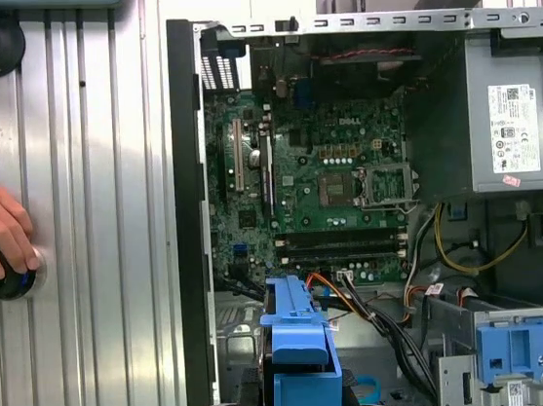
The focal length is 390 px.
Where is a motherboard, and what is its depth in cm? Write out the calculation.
Location: (312, 184)
Endpoints: (306, 273), (309, 105)
Span in pixels = √((309 - 306)² + (273 - 105)²) = 168 px
Real span ≈ 20.7 cm
Distance = focal length · real span / span in pixels = 390 · 20.7 / 168 = 48.1 cm
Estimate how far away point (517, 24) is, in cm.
32.6
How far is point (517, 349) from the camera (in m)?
0.332
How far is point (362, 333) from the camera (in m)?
0.496
